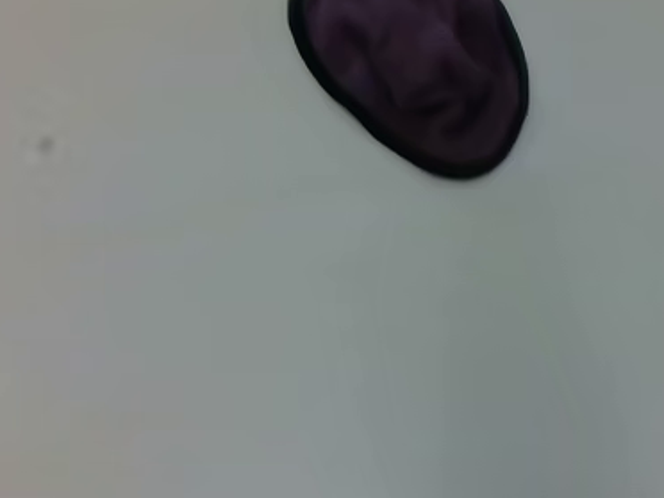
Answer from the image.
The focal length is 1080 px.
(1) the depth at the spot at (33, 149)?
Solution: 58.7 centimetres
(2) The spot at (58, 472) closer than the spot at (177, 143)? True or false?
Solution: True
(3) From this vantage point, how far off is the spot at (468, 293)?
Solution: 53.4 centimetres
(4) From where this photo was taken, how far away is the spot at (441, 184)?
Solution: 56.6 centimetres
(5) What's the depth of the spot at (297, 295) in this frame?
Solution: 53.7 centimetres
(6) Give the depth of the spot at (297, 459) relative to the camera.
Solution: 49.6 centimetres
